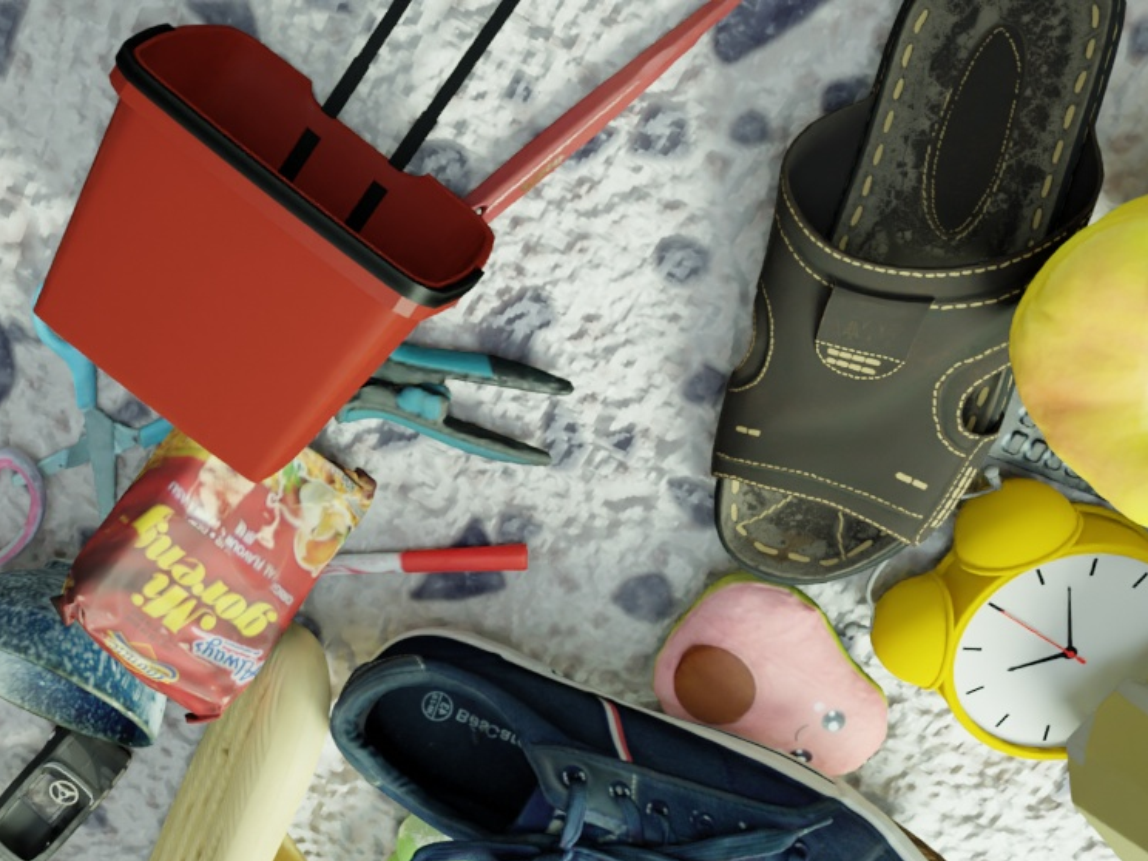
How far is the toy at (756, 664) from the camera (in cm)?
64.4
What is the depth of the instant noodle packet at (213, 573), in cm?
61.1
